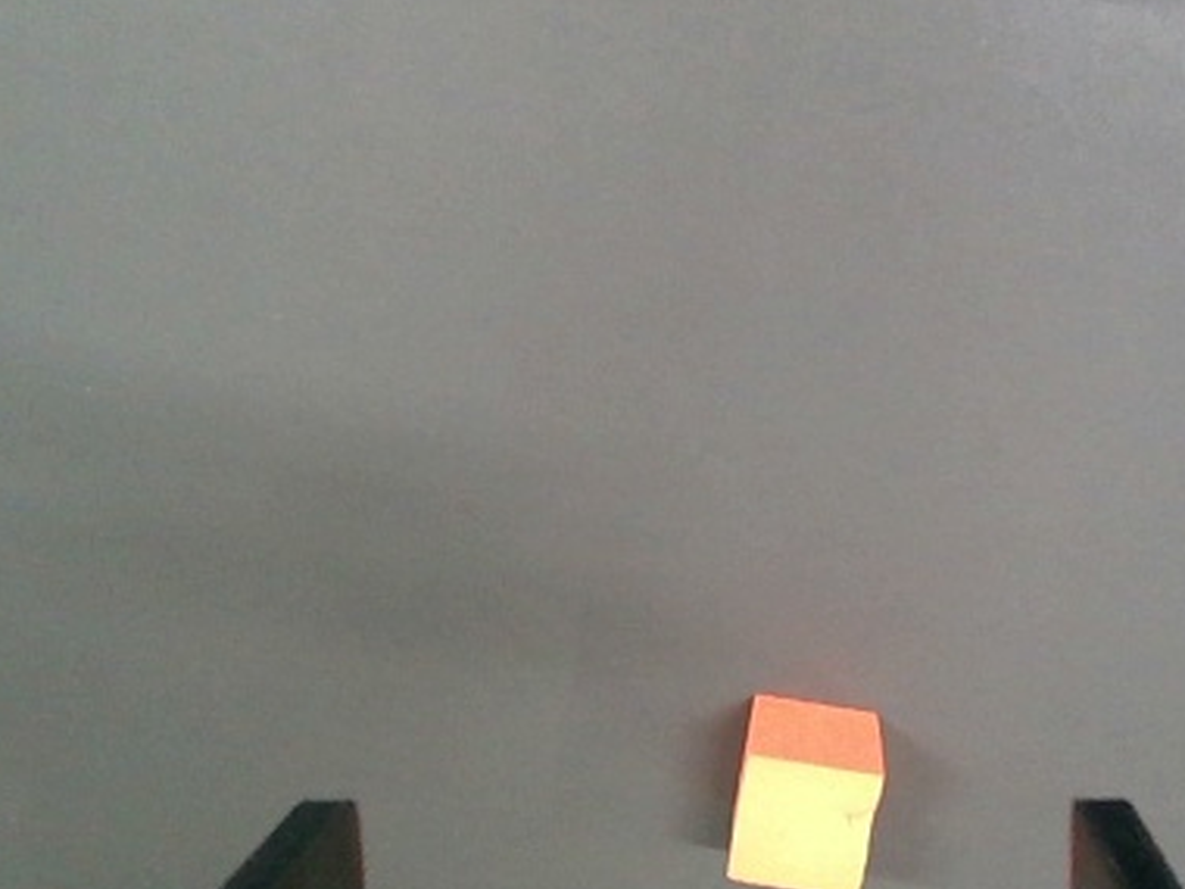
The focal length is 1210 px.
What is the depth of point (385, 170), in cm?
53.3
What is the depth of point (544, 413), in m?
0.553
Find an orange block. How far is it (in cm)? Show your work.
Pixel: (809, 787)
Endpoints: (741, 786), (874, 808)
Apparent size = sqrt((874 - 741)^2 + (808 - 786)^2) = 135 px
Actual size ≈ 5.8 cm
Depth = focal length * actual size / apparent size = 1210 * 5.8 / 135 = 52.0 cm
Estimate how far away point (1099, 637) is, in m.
0.567
